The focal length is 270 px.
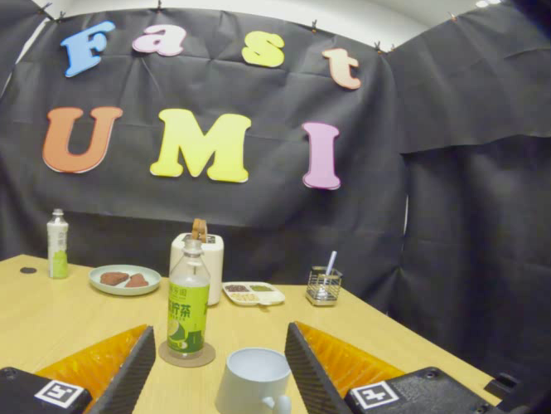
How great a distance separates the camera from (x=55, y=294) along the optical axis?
0.421 m

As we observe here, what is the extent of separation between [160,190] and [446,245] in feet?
3.658

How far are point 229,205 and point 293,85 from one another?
25.68 inches

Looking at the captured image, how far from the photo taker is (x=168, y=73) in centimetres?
88.2

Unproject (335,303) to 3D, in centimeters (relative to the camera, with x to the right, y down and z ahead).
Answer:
(17.6, 30.0, 69.0)

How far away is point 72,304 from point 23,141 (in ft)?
2.567

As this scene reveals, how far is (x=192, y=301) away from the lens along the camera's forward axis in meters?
0.351

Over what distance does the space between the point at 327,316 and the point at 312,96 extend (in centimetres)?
94.6

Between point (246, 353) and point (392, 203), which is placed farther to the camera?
point (392, 203)

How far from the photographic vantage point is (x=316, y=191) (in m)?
1.020

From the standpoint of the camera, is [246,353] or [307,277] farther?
[307,277]

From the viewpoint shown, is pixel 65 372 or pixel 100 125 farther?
pixel 100 125

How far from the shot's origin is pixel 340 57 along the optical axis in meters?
1.112

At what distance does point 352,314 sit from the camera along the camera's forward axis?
630 mm

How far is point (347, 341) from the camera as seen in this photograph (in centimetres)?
45.2

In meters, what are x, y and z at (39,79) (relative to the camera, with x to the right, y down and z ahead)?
(-0.942, -0.667, 0.651)

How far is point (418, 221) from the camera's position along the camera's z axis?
1.066 m

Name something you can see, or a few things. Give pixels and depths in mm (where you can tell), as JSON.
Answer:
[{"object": "clear bottle", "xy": [189, 304]}, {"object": "plate", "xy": [126, 280], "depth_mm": 633}, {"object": "small tray", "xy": [253, 294], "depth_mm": 676}, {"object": "white container", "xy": [215, 270]}, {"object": "small bottle", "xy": [56, 244], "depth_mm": 519}, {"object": "wire holder", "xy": [324, 286]}]
